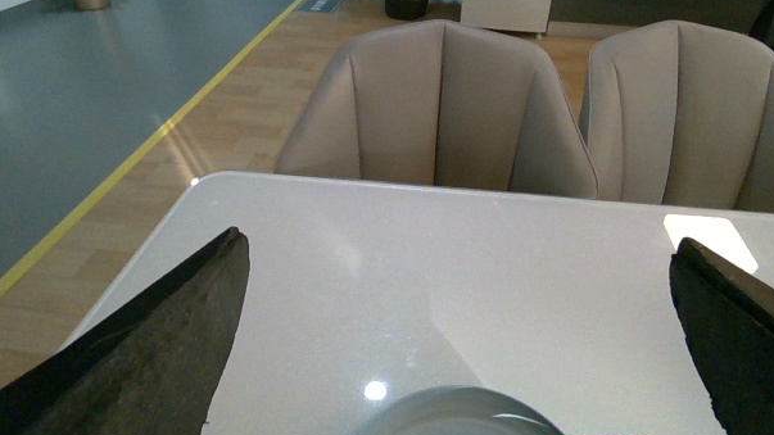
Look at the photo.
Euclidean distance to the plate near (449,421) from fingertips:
39.5 cm
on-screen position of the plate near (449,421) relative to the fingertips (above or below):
below
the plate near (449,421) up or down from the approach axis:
down
